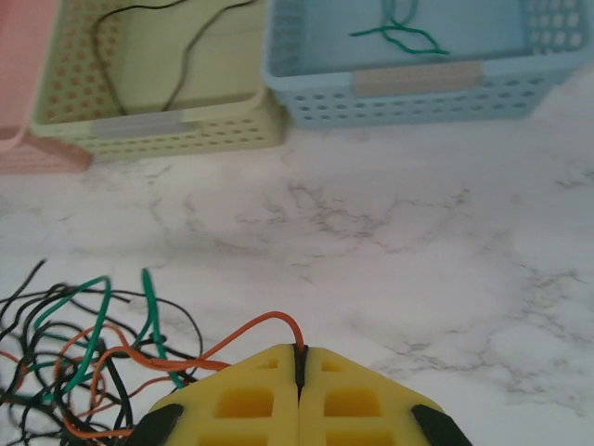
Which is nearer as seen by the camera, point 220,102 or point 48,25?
point 220,102

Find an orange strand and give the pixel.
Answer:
(269, 316)

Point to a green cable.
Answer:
(399, 32)

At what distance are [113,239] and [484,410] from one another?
34.4 cm

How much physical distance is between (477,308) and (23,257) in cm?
43.0

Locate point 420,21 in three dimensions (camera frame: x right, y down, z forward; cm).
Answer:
(11.3, -18.7, 33.2)

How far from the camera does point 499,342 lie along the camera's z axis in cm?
25.5

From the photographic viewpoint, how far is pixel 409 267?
28.3 centimetres

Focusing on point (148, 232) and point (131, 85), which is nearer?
point (148, 232)

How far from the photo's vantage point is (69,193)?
38.5 cm

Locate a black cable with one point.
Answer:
(186, 56)

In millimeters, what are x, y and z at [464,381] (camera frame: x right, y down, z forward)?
(117, 109, 254)

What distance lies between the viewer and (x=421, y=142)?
1.006ft

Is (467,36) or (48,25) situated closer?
(467,36)

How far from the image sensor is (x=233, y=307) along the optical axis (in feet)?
1.01

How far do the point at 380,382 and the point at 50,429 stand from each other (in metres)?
0.37

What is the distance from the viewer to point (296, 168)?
328mm

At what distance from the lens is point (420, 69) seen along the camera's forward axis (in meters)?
0.23

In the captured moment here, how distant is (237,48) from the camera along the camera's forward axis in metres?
0.38

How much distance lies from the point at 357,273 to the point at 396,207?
0.06m
